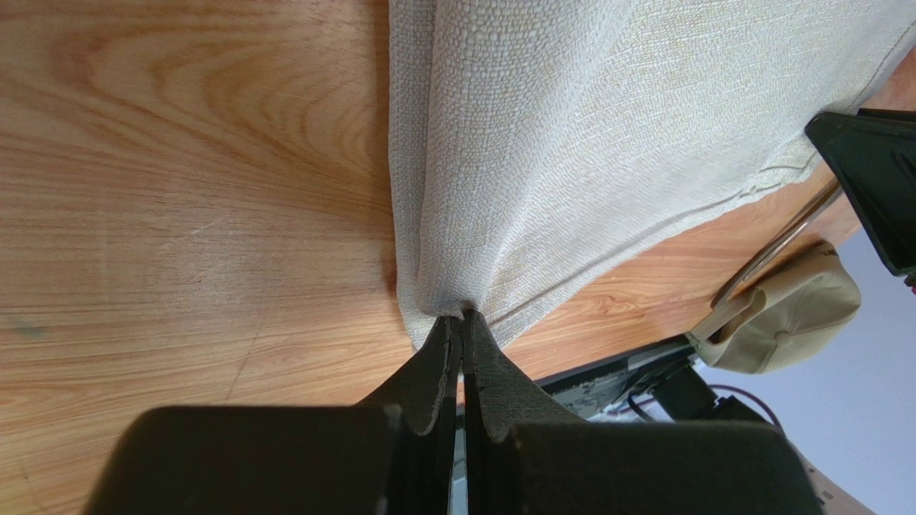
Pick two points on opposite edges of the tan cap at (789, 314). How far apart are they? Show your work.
Actual size ≈ 18.1 cm
Endpoints: (712, 365), (849, 276)
Size in pixels = √((849 − 712)² + (365 − 276)²) = 163 px
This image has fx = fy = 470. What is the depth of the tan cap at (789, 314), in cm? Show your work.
Distance = focal length × actual size ÷ size in pixels = 470 × 18.1 ÷ 163 = 52.2 cm
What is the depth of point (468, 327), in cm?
12.3
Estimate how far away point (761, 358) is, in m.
0.564
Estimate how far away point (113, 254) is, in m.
0.092
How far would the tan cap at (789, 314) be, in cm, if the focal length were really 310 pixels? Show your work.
Distance = focal length × actual size ÷ size in pixels = 310 × 18.1 ÷ 163 = 34.4 cm
